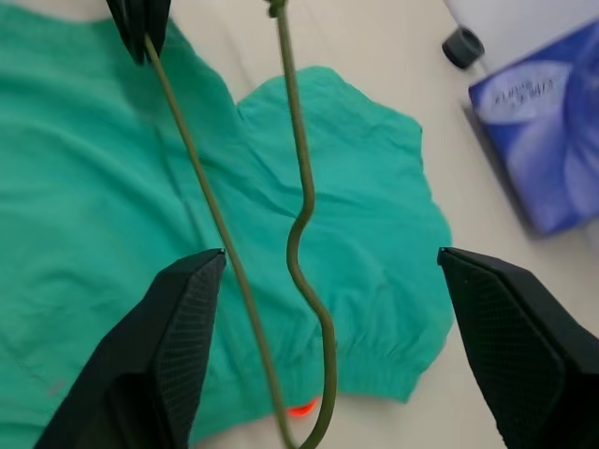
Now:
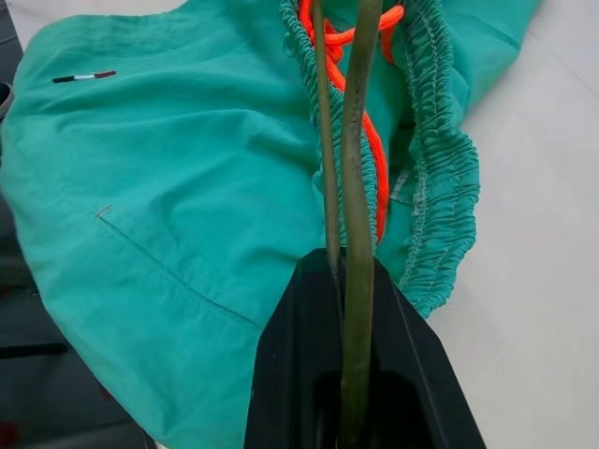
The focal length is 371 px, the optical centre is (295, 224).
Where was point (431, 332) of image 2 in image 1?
on the gripper
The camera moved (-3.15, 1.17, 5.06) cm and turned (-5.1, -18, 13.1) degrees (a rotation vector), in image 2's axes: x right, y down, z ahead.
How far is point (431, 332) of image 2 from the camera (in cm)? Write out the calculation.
In image 1: it moves with the camera, so can't triangulate
Depth ~ 6.5 cm
